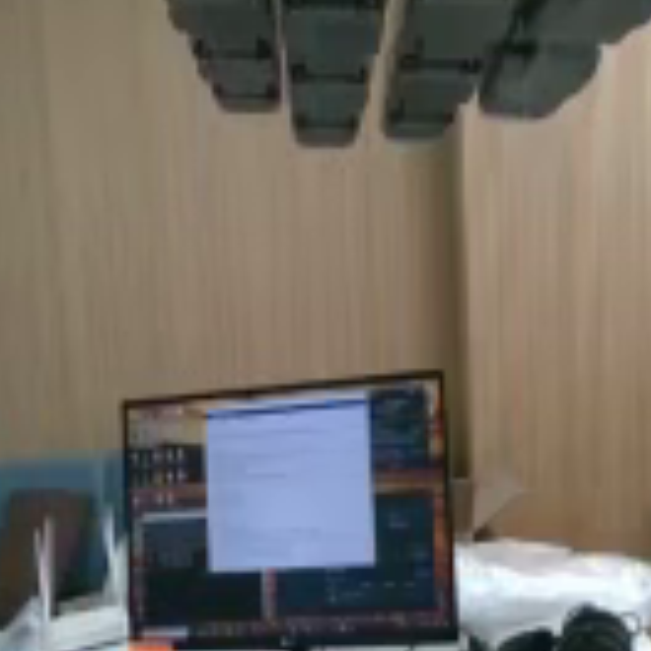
which one is more distant point (x=106, y=36) or point (x=194, y=431)
A) point (x=194, y=431)
B) point (x=106, y=36)
Answer: B)
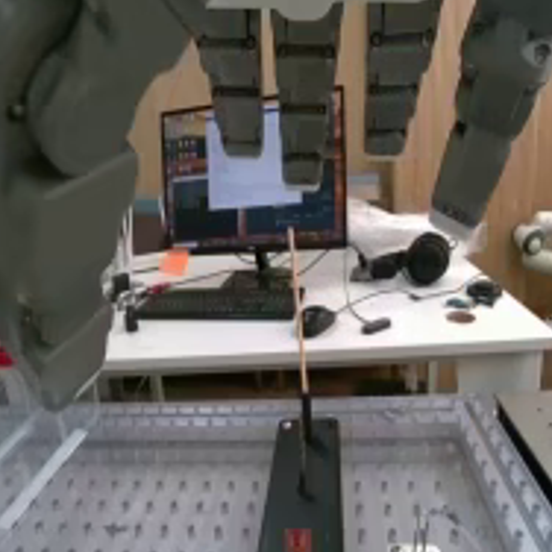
which one is more distant point (x=356, y=424) or point (x=80, y=535)
A) point (x=80, y=535)
B) point (x=356, y=424)
Answer: B)
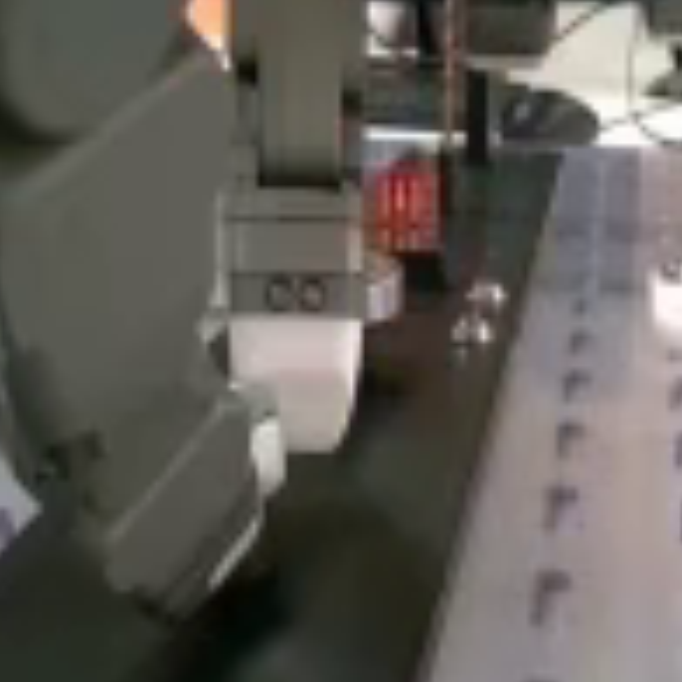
which one is more distant point (x=219, y=588) or point (x=170, y=434)
A) point (x=219, y=588)
B) point (x=170, y=434)
Answer: A)
